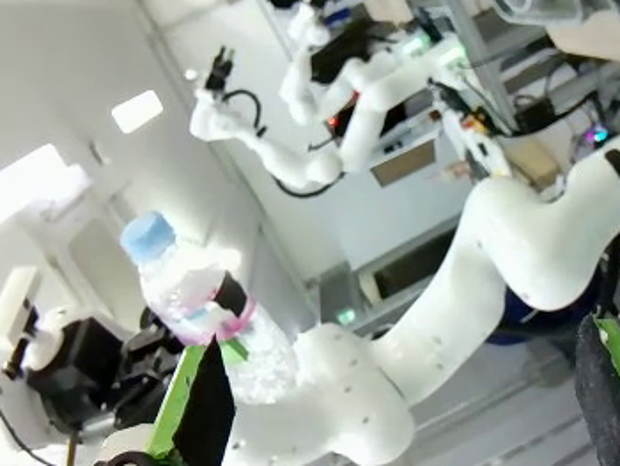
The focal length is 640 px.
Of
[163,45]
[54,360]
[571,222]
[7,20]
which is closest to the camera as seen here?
[54,360]

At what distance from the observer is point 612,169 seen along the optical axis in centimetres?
78.1

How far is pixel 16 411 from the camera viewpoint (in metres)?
0.455

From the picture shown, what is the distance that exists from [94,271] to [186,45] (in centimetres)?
346.4

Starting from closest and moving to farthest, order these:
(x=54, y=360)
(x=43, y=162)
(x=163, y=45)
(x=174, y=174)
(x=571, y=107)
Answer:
(x=54, y=360)
(x=571, y=107)
(x=43, y=162)
(x=174, y=174)
(x=163, y=45)

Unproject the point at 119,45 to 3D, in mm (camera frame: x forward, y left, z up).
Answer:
(4824, 1529, 1445)

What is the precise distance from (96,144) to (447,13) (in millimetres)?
2317

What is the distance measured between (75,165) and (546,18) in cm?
302.3

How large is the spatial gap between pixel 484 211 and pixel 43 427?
2.002ft

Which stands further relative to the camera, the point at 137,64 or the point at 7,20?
the point at 137,64

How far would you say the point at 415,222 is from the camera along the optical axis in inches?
221.86

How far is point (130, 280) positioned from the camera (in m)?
3.147

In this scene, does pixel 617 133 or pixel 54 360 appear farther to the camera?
pixel 617 133

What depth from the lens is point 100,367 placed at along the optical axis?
468 mm

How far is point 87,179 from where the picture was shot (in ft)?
10.796

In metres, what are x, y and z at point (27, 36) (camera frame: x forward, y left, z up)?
(3.431, 1.679, 1.105)

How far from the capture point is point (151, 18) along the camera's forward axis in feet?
18.722

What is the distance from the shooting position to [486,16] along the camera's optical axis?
7.311 feet

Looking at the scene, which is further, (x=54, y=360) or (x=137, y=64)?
(x=137, y=64)

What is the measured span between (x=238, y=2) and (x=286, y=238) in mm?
2174

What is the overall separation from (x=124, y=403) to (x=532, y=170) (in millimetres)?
2265

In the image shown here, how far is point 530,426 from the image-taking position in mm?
3685

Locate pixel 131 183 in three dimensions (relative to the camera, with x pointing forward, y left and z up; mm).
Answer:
(3800, 1075, 284)
